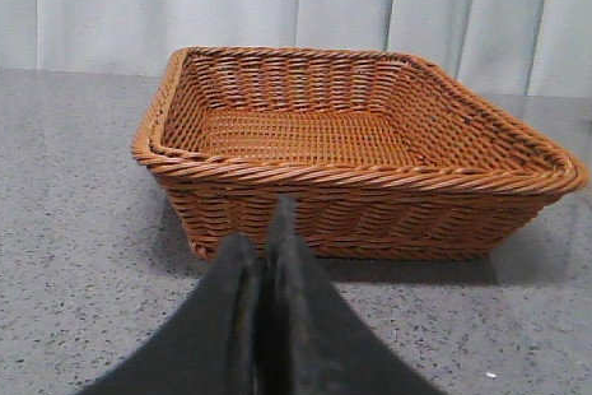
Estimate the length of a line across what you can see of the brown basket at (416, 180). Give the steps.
Actual span ≈ 23.6 cm
Opposite edges: (133, 151), (570, 154)
Apparent span = √((570 − 133)² + (154 − 151)²) = 437 px
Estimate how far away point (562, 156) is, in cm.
34.4
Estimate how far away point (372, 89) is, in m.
0.617
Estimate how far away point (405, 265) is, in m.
0.356
